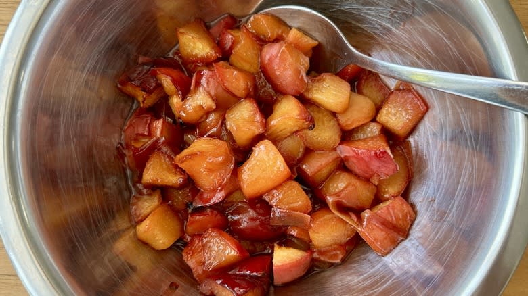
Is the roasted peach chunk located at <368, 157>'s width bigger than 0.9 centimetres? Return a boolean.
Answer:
True
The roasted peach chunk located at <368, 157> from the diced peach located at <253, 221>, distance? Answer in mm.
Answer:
About 61 millimetres
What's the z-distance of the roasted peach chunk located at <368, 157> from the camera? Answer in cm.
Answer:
About 34.0 centimetres
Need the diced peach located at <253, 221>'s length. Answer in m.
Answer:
About 0.028 metres
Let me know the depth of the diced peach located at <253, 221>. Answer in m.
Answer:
About 0.347 metres
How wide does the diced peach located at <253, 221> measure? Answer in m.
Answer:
About 0.020 metres
